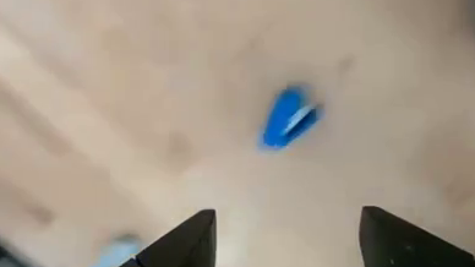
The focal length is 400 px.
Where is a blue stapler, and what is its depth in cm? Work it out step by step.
Pixel: (284, 116)
Edges: (262, 134), (307, 101)
Size in pixels = √((307 − 262)² + (134 − 101)²) = 56 px
Real size ≈ 3.5 cm
Depth = focal length × real size ÷ size in pixels = 400 × 3.5 ÷ 56 = 25.0 cm
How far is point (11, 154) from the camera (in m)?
0.337
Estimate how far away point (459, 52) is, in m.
0.211
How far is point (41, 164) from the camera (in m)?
0.334
